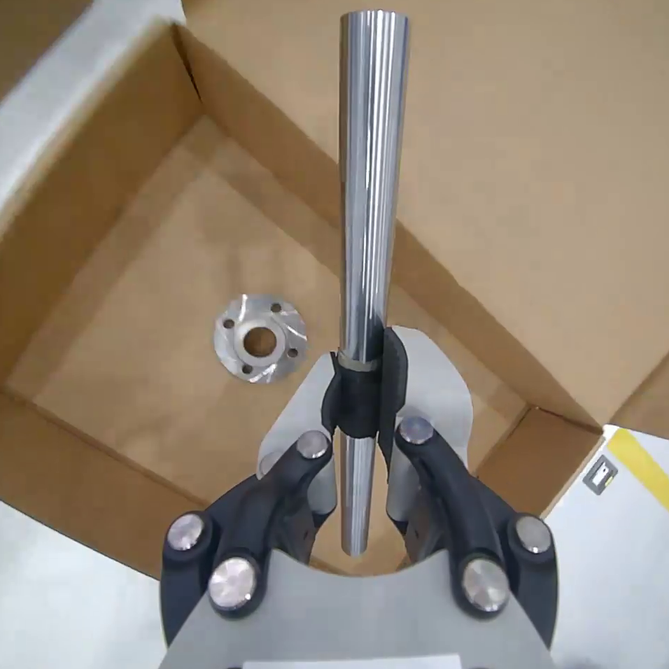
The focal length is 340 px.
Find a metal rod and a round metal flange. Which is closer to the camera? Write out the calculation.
Metal rod: at (373, 37), depth ≈ 7.5 cm
Round metal flange: at (261, 332), depth ≈ 21.9 cm
Depths: 7.5 < 21.9
Closer to the camera: metal rod
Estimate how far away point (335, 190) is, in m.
0.172
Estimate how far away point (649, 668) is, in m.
1.149
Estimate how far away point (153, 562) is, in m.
0.181
